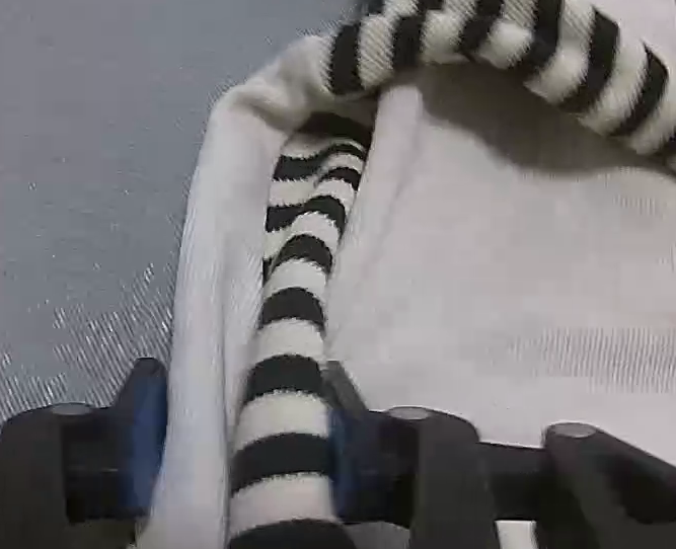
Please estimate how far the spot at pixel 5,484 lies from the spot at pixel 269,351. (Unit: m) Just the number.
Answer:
0.069
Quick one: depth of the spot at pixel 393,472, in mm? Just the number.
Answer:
101
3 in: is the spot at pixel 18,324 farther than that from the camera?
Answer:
Yes.
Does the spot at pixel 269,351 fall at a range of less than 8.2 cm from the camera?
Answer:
No.
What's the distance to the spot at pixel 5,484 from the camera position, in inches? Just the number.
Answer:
3.1
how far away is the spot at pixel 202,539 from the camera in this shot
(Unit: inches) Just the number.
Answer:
4.9
